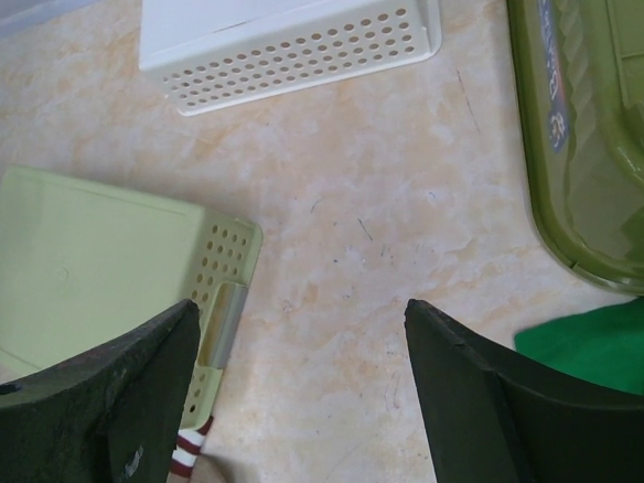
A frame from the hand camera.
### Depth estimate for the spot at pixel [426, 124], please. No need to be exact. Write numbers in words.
three hundred ninety-six millimetres

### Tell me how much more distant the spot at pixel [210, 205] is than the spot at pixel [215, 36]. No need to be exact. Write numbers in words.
sixty-four millimetres

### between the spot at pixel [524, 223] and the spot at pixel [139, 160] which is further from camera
the spot at pixel [139, 160]

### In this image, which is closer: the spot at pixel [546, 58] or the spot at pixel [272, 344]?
the spot at pixel [546, 58]

